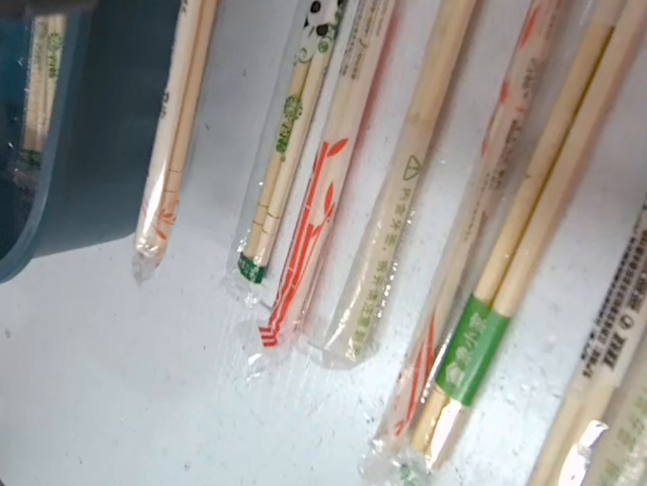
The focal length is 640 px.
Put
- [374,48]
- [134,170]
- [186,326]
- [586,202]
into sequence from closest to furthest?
[586,202], [374,48], [134,170], [186,326]

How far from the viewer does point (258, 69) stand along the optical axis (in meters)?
0.217

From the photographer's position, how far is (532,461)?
0.577 ft

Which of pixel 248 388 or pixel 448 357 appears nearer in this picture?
pixel 448 357

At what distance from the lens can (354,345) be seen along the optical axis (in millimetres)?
195

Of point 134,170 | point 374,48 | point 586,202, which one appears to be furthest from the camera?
point 134,170

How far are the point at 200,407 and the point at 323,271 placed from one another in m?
0.078

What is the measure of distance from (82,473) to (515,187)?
23.0cm

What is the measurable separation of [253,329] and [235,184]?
0.157 feet

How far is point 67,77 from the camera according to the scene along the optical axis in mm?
180

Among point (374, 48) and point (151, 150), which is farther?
point (151, 150)

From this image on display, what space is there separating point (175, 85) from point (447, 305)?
0.113 meters

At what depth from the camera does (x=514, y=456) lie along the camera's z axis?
0.585 feet

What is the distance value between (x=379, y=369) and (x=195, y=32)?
0.119 metres

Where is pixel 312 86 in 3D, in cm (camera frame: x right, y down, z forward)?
(-0.4, -4.8, 20.3)

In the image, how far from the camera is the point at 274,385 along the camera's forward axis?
22.5cm

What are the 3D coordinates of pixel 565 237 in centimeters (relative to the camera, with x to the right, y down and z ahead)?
(6.2, -0.2, 16.6)

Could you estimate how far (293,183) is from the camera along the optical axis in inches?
8.31

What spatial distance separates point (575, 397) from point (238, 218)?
12.1 cm

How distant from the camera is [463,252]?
0.172m

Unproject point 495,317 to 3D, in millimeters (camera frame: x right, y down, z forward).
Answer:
(45, 18, 173)

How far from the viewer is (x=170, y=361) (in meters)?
0.255

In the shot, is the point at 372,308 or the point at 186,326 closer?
the point at 372,308
